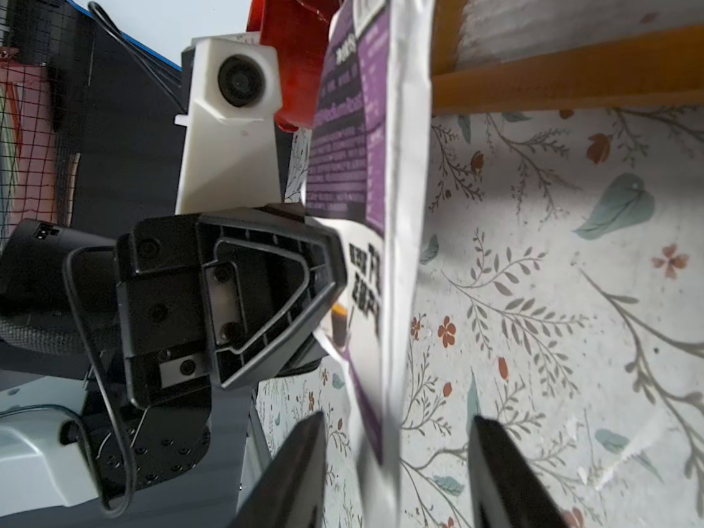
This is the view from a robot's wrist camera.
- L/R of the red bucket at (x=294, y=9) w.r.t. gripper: left
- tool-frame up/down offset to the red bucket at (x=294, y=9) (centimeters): up 7
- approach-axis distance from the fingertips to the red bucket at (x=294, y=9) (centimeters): 22
